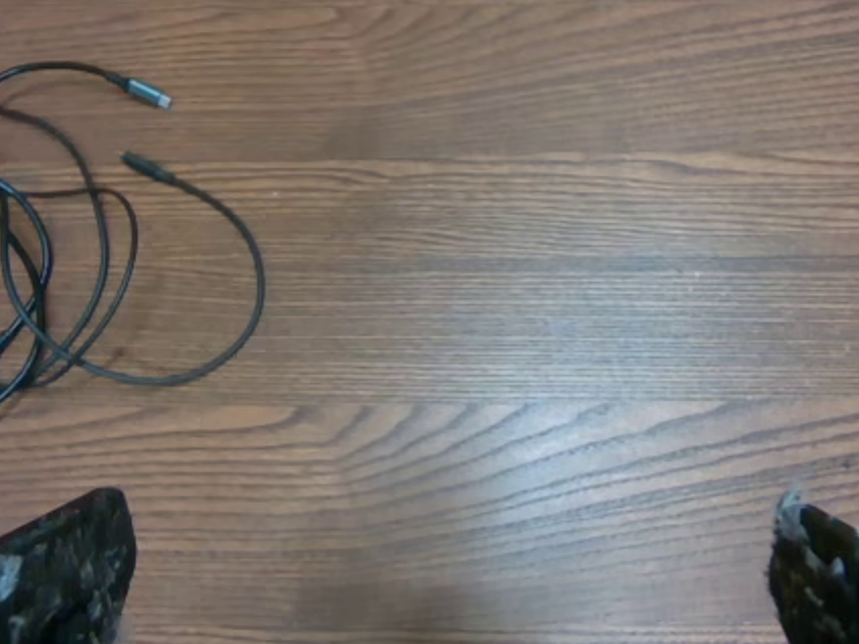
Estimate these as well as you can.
Question: Along the line the hand is pointing, how far ahead of the fingertips does the silver-tipped plug seen at [142, 92] lie?
Answer: Approximately 0.386m

Question: Where do I need to move, side to side and up and down, to be pointing at the silver-tipped plug seen at [142, 92]?
Answer: 0.215m to the left, 0.003m up

